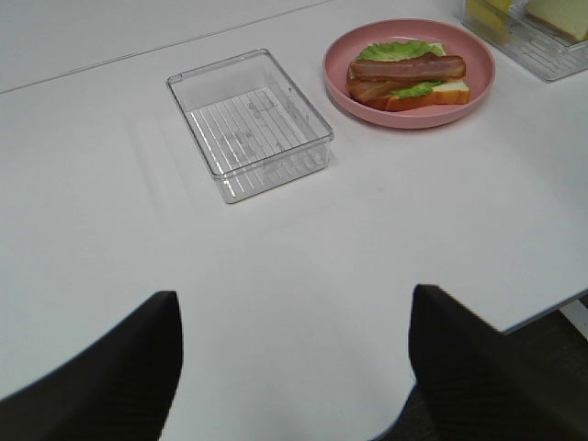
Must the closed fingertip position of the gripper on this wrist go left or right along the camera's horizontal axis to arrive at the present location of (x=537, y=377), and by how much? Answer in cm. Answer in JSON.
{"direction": "right", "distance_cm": 4.1}

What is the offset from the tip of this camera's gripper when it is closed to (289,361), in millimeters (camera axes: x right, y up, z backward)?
(-2, -97, -242)

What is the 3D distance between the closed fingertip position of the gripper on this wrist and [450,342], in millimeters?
42

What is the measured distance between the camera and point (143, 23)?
739mm

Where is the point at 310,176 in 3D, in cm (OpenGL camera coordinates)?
(1.9, 2.6, -49.5)

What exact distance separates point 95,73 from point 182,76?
18.2 cm

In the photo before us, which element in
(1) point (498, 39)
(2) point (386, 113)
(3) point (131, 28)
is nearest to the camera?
(2) point (386, 113)

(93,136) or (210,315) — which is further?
(93,136)

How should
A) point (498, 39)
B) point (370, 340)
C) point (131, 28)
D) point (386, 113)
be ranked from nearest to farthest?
point (370, 340)
point (386, 113)
point (498, 39)
point (131, 28)

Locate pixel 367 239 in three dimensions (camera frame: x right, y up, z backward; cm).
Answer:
(7.3, -3.7, -43.6)

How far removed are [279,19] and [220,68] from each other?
0.212m

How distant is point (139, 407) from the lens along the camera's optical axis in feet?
0.298

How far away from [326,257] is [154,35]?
489 millimetres

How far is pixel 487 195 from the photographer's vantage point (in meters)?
0.462

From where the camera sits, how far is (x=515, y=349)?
8.6 centimetres

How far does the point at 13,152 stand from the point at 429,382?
58.5cm

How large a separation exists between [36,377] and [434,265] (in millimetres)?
348

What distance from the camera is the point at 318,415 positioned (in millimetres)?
335

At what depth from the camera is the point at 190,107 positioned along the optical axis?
58.1cm

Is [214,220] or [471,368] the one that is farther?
[214,220]

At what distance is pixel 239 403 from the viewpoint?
344 mm

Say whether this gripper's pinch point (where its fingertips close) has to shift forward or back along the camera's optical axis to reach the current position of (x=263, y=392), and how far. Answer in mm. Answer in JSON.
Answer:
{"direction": "forward", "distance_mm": 227}

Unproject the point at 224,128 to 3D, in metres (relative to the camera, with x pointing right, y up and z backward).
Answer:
(-0.083, 0.089, -0.557)

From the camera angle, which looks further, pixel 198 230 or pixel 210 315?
pixel 198 230

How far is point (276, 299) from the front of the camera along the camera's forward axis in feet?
1.310

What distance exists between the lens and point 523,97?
1.833 ft

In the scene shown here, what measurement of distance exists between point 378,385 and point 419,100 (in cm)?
33.3
